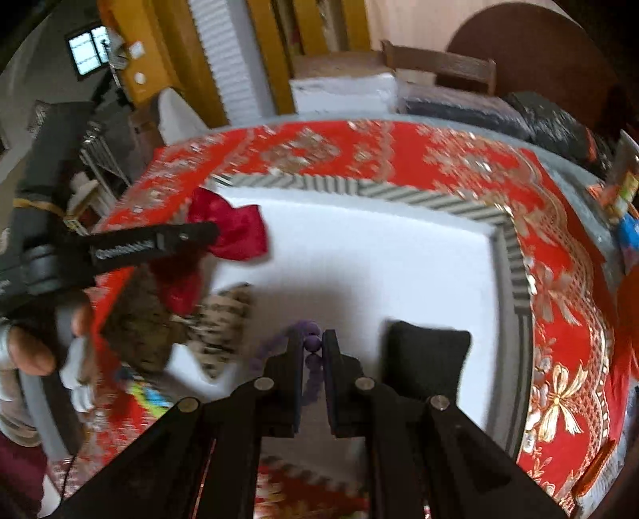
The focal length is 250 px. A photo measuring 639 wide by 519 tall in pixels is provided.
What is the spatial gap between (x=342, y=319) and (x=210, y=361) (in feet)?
0.33

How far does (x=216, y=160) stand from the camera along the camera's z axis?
1.290 ft

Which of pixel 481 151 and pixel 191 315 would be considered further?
pixel 481 151

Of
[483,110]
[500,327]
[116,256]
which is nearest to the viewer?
[116,256]

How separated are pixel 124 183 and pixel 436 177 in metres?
2.56

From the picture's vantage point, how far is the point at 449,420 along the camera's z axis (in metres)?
0.05

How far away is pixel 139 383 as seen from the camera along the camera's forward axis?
15.9 centimetres

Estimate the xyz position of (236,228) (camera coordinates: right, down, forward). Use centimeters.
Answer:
(-5.7, -3.6, 18.7)

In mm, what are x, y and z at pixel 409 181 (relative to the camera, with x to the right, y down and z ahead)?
(122, -110, 263)

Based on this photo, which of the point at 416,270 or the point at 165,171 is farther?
the point at 165,171

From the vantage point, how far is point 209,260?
0.23 m

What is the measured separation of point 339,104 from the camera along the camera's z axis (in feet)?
1.59

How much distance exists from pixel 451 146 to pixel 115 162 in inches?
97.54

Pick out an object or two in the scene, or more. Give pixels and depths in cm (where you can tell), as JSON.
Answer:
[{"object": "leopard-print bow", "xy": [223, 319], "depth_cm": 15.7}, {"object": "tray", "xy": [399, 192], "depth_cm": 20.2}, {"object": "purple bead bracelet", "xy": [311, 343]}, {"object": "red bow", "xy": [235, 235], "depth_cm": 18.6}, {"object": "black pouch", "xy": [427, 355], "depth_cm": 11.8}]

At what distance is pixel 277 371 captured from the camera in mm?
88

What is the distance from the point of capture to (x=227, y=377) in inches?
6.33

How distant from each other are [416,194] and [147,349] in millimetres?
264

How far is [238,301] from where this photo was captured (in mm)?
158
